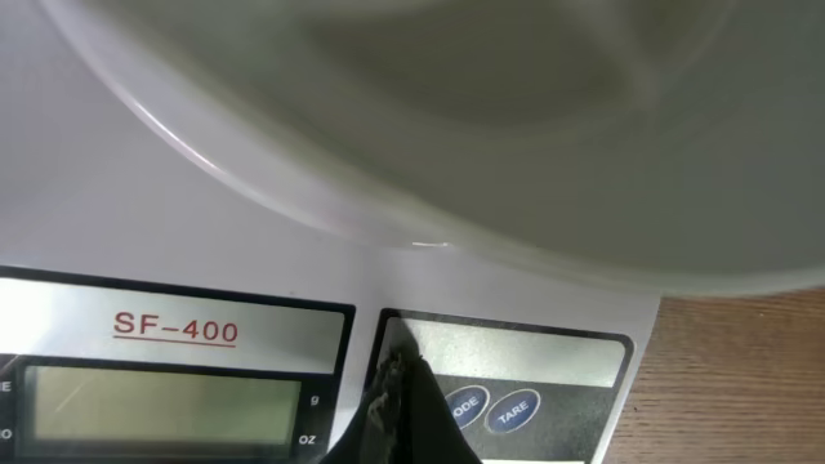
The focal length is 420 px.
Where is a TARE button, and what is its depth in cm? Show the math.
Location: (514, 413)
Opposite edges: (488, 429), (538, 393)
Size in the image = √((538 − 488)² + (429 − 393)²) = 62 px
Real size ≈ 1.5 cm
Distance from the camera = focal length × real size ÷ size in the image = 420 × 1.5 ÷ 62 = 10.2 cm
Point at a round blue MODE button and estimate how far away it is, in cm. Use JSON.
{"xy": [467, 406], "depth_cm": 10.3}
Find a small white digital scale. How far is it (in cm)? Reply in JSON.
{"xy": [117, 219], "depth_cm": 7.6}
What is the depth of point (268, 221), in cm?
8.3
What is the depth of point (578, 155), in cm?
9.1
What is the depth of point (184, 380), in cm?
8.6
